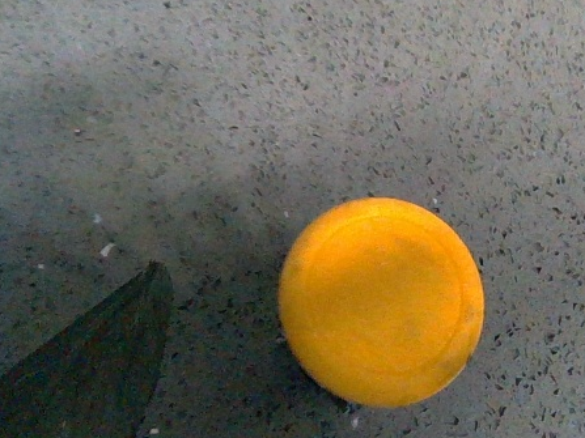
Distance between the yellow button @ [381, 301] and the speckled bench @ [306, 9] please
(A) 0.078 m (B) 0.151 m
B
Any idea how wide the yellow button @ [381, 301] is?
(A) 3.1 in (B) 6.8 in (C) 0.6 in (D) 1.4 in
D
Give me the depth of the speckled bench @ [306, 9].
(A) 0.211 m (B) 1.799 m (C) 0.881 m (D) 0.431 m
A
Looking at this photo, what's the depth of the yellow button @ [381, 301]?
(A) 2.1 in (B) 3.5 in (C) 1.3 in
B
